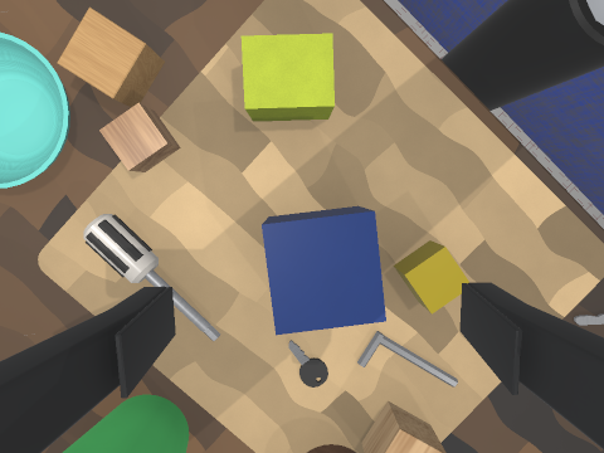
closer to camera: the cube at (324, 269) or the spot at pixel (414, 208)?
The cube at (324, 269).
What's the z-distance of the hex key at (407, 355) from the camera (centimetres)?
30.7 centimetres.
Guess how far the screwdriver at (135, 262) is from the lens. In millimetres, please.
280 millimetres.
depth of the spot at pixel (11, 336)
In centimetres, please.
30.8 centimetres.
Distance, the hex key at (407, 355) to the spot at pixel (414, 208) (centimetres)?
10.7 centimetres.
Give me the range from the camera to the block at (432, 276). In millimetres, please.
275 millimetres.
